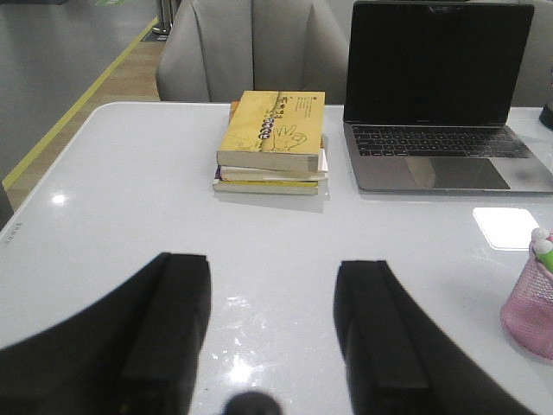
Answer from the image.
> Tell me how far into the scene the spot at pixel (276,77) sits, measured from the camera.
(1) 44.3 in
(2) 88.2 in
1
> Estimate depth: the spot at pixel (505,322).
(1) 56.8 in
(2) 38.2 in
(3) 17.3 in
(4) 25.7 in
3
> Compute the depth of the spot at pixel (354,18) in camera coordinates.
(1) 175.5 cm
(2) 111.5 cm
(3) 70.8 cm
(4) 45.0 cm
3
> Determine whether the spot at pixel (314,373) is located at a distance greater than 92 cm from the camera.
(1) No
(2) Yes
1
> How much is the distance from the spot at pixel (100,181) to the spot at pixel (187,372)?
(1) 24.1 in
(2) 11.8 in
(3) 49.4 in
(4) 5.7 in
1
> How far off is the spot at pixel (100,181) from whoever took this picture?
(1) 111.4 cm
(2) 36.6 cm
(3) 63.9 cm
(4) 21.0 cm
3
